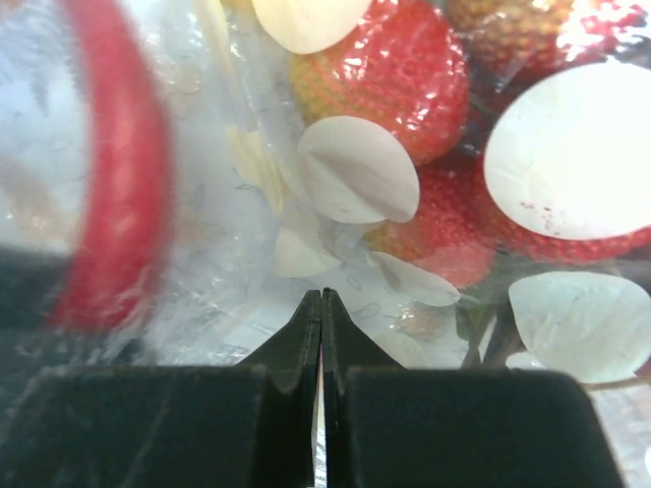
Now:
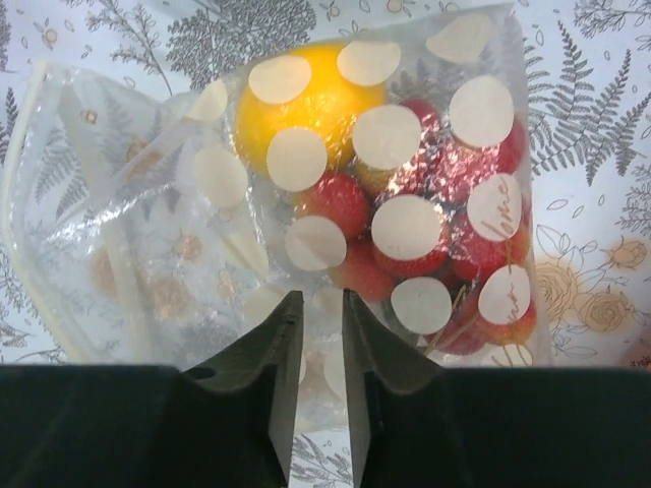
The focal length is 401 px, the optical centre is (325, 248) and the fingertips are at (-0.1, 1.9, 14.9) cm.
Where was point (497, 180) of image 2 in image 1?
out of view
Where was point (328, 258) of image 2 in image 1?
[383, 206]
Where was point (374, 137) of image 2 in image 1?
out of view
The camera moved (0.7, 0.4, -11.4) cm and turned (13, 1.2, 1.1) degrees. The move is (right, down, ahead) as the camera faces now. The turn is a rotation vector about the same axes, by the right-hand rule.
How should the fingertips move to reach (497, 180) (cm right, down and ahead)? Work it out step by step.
Match in image 1: out of view, so can't triangulate
Depth by eye ~ 17.3 cm
Right of the camera = (x - centre x) * depth / focal length = (497 - 325) * 17.3 / 401 = 7.4 cm
Down from the camera = (y - centre y) * depth / focal length = (180 - 248) * 17.3 / 401 = -2.9 cm
Offset = (right, down, depth) - fingertips = (7.4, -2.9, 17.3) - (-0.1, 1.9, 14.9) = (7.5, -4.8, 2.4) cm
If I closed now, would that point be between the fingertips? no
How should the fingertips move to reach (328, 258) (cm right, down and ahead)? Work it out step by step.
Match in image 1: (383, 206)
Lens distortion: small
With the camera's turn undone = (383, 206) rotated by (-13, -1.2, -1.1) degrees = (375, 296)
Shift in x = 375 - 328 = 47 px
Pixels from centre = 375 - 325 = 50 px
Depth = (focal length * move right - pixels from centre * move ahead) / shift = (401 * 0.7 - 50 * (-11.4)) / 47 = (280.7 - (-570)) / 47 = 850.7 / 47 = 18.1 cm
Right of the camera = (x - centre x) * depth / focal length = (328 - 325) * 18.1 / 401 = 0.1 cm
Down from the camera = (y - centre y) * depth / focal length = (258 - 248) * 18.1 / 401 = 0.5 cm
Offset = (right, down, depth) - fingertips = (0.1, 0.5, 18.1) - (-0.1, 1.9, 14.9) = (0.2, -1.4, 3.2) cm
If I closed now, would that point be between the fingertips? no
